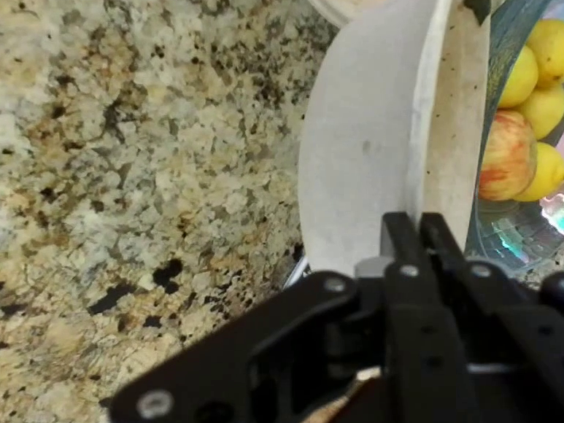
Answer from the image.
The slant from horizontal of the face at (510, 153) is 17°.
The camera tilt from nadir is 45°.
